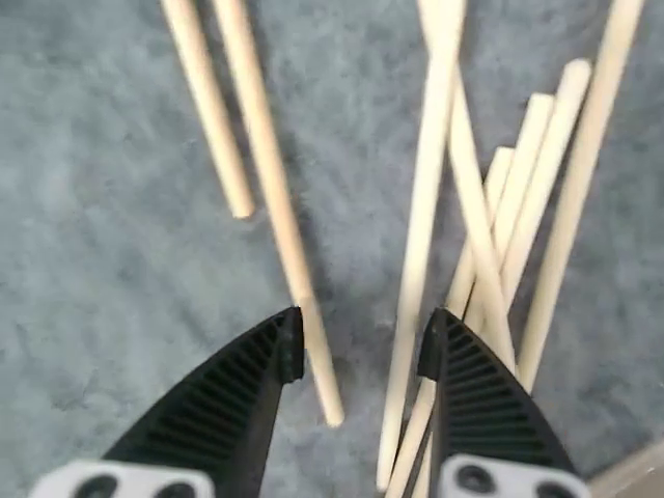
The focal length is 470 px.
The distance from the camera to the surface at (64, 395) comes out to 148 millimetres.
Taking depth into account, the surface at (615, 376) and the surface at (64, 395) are 178 millimetres apart.
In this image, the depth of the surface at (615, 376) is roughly 156 millimetres.
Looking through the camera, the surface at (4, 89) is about 112 millimetres away.
